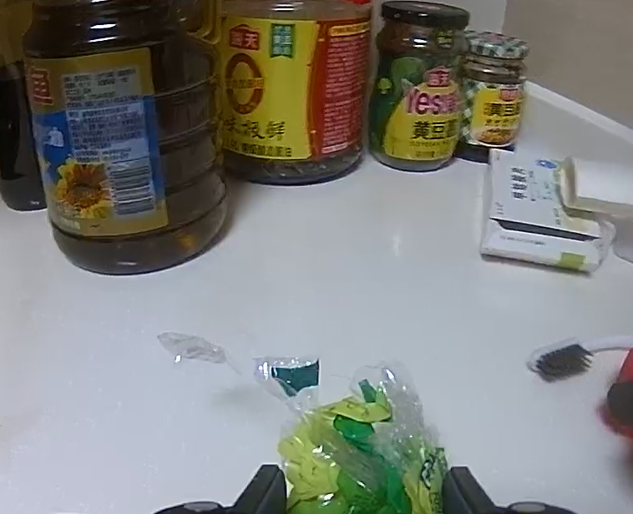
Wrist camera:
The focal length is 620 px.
Input: how far is the spot at <486, 333> from the spot at <17, 299> in real life
A. 15 centimetres
B. 26 centimetres
Output: B. 26 centimetres
Input: Which is the more faraway one, the spot at <103, 76> or the spot at <188, 158>?
A. the spot at <188, 158>
B. the spot at <103, 76>
Output: A. the spot at <188, 158>
Input: If you stretched a string from the spot at <103, 76> straight to the spot at <252, 172>, how long would it be?
A. 17 centimetres
B. 9 centimetres
C. 4 centimetres
D. 2 centimetres
Output: A. 17 centimetres
Input: How far does the camera sit from the spot at <17, 299>?
A. 32 centimetres
B. 50 centimetres
C. 79 centimetres
Output: A. 32 centimetres
Input: please estimate depth for the spot at <252, 172>
A. 18 centimetres
B. 28 centimetres
C. 44 centimetres
D. 11 centimetres
Output: C. 44 centimetres
Input: Give me the depth of the spot at <182, 460>.
A. 23 centimetres
B. 33 centimetres
Output: A. 23 centimetres
